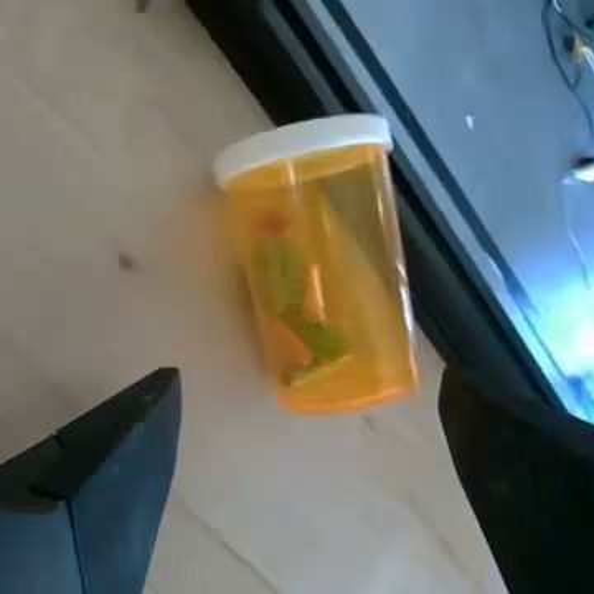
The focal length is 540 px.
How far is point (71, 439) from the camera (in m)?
0.072
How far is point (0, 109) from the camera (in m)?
0.117
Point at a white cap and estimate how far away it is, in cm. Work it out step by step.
Position in the image: (307, 137)
Opposite edges: (215, 162), (388, 127)
Apparent size = √((388 - 215)² + (162 - 127)²) = 177 px
Real size ≈ 4.3 cm
Distance from the camera = focal length × real size / apparent size = 540 × 4.3 / 177 = 13.1 cm
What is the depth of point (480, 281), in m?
0.189
